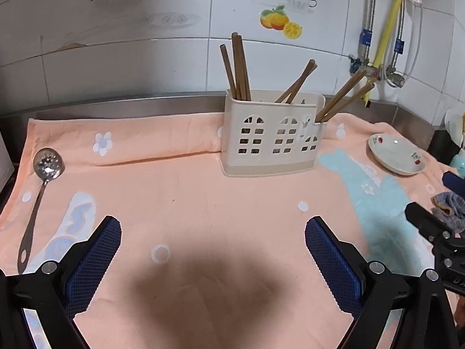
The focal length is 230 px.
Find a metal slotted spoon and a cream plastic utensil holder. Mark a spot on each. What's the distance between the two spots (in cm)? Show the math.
Metal slotted spoon: at (47, 163), depth ≈ 35.6 cm
Cream plastic utensil holder: at (265, 138), depth ≈ 37.6 cm
Difference across the image ≈ 40.5 cm
Depth difference = 37.6 - 35.6 = 2.0 cm
Distance = √(difference across the image² + depth difference²) = √(40.5² + 2.0²) = 40.5 cm
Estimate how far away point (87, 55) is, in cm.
35.5
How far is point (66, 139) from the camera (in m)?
0.385
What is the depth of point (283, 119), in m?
0.359
